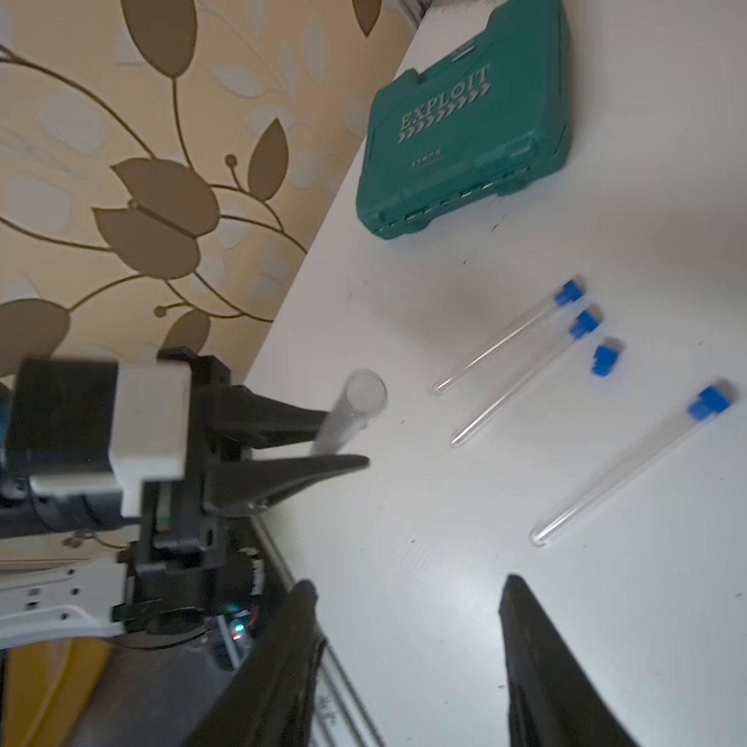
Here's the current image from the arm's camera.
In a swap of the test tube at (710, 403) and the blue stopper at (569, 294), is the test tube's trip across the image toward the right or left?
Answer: Left.
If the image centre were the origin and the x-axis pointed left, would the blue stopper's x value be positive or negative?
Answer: Negative.
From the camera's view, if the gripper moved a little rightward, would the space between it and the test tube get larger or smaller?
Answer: Smaller.
